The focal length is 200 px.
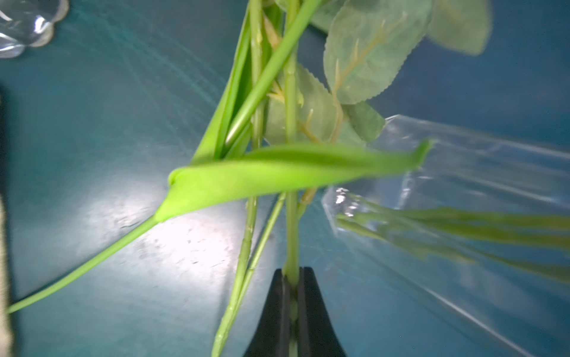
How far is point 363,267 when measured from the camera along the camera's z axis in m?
0.201

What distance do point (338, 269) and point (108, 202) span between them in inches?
8.00

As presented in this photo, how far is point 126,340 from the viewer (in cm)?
16.6

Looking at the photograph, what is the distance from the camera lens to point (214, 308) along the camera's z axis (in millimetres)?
177

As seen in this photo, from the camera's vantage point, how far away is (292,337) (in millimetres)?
62

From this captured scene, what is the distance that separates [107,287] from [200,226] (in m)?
0.083

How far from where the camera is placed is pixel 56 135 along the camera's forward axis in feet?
0.459

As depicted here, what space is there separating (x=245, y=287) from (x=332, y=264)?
83 mm

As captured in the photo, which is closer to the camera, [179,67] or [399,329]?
[179,67]

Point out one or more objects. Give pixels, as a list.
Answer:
- green stem (291, 241)
- long tulip leaf (278, 176)

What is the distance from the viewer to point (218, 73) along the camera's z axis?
154 millimetres

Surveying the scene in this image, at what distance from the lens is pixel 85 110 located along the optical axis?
141mm

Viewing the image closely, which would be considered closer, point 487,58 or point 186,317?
point 186,317

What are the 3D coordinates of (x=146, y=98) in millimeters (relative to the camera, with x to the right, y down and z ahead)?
(-102, -49, 147)

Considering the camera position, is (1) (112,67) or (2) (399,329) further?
(2) (399,329)

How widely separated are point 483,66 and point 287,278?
266mm

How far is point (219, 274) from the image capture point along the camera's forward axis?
0.174 metres

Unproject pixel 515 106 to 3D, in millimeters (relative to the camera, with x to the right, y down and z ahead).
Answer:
(245, -62, 211)
